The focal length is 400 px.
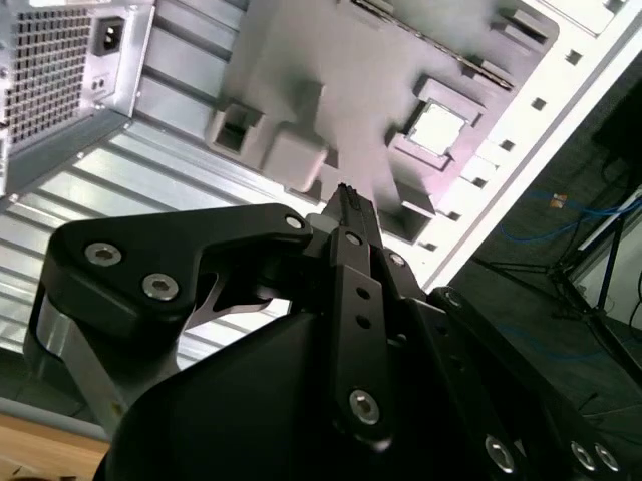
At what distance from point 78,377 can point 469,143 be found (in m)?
0.34

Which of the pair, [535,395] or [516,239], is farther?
[516,239]

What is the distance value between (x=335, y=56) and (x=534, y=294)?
1470mm

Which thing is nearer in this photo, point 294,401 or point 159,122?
point 294,401

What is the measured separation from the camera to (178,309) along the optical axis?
74 mm

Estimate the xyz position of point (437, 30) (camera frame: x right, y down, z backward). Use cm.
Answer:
(8.9, -15.6, -29.7)

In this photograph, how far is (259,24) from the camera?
0.30 meters

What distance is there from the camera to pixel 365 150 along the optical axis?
349 millimetres

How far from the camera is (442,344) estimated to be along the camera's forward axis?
0.09 m

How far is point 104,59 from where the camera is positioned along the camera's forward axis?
28.6 centimetres

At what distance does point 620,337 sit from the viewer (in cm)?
144.4

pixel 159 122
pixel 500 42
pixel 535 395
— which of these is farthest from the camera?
pixel 159 122

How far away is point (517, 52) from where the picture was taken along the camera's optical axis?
303 millimetres

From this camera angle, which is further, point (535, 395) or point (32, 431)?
point (32, 431)

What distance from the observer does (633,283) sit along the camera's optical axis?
1.31m

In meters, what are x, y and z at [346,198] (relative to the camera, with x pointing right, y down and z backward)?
(0.011, -0.016, -0.162)

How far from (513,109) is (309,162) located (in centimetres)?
22.0

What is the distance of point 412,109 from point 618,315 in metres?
1.49

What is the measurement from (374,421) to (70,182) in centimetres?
41.5

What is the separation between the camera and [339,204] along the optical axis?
0.523 feet

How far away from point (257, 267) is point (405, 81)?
0.26 metres

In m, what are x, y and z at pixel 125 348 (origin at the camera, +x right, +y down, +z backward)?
(-0.037, 0.021, -0.074)

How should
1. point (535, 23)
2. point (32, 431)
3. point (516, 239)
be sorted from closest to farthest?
point (535, 23) < point (32, 431) < point (516, 239)
